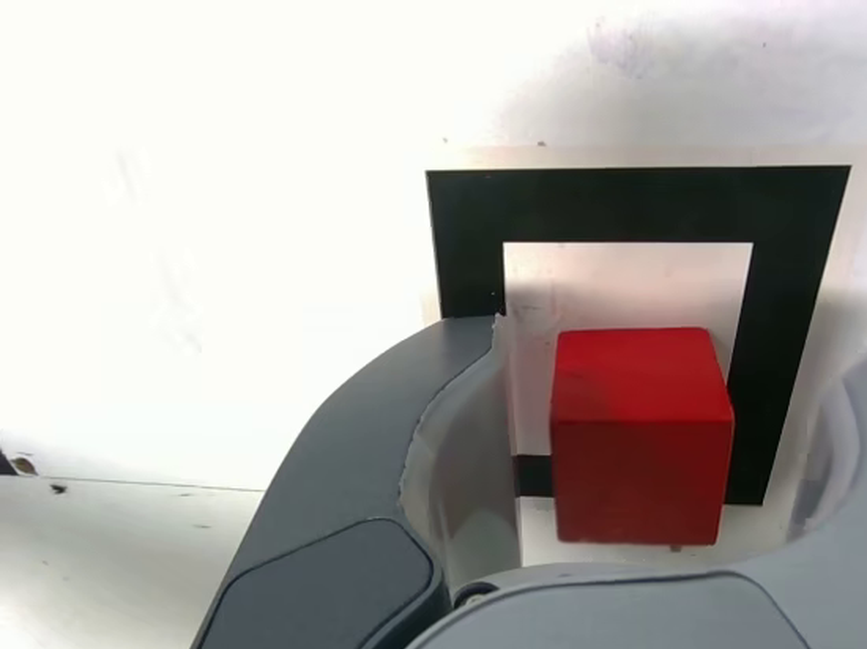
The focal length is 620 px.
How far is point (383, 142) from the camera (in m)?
0.145
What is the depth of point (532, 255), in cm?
15.7
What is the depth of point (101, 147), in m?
0.154
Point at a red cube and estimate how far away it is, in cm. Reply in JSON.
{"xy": [639, 405], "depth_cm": 13.5}
